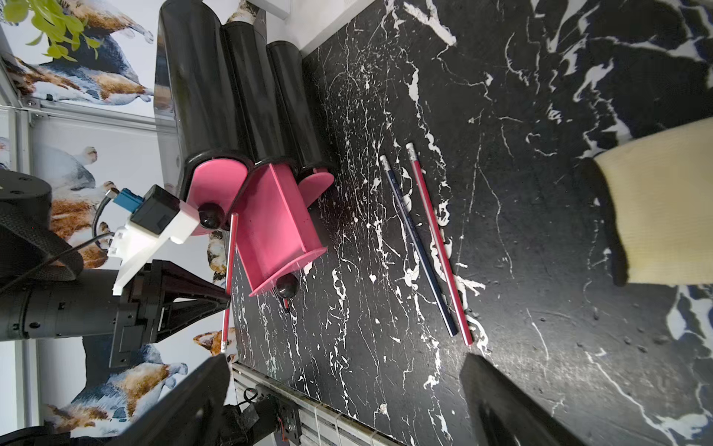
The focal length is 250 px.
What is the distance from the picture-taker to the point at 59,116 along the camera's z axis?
67.9cm

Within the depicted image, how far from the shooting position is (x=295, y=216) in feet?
0.898

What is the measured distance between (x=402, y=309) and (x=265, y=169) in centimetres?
22.5

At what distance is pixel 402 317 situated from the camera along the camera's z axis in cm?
28.5

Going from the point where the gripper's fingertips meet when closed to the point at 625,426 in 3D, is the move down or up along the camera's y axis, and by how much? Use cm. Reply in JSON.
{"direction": "down", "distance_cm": 6.8}

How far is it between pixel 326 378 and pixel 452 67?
1.411 feet

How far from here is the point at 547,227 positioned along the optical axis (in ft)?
0.595

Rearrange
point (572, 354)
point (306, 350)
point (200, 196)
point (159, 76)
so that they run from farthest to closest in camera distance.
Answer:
point (306, 350) > point (159, 76) > point (200, 196) > point (572, 354)

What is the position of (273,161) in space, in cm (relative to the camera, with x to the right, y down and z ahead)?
(-8.2, -6.8, 28.5)

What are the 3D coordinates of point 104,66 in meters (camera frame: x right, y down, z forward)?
(-0.577, -0.358, 0.597)

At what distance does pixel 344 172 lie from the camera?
0.344m

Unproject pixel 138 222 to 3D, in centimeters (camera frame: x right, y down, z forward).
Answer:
(-18.2, -0.3, 21.9)

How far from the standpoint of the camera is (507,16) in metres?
0.191

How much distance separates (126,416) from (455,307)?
86.1 centimetres

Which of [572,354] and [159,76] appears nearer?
[572,354]

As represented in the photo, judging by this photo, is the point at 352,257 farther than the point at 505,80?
Yes

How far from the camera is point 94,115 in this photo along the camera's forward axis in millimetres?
718

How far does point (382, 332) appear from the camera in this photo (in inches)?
12.20

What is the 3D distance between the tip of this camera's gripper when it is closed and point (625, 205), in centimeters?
17.5

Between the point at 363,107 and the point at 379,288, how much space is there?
0.211 meters

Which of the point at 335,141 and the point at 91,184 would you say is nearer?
the point at 335,141

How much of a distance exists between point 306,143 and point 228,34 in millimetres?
162

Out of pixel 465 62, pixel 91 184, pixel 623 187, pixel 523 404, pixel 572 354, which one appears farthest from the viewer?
pixel 91 184

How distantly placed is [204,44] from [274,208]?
0.188 meters

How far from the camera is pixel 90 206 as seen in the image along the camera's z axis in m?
0.679

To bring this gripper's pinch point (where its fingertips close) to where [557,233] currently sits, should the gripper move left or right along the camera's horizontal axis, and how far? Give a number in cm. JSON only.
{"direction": "right", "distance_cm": 15.1}

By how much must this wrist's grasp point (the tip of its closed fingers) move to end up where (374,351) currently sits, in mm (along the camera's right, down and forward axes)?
(36, 101, 228)
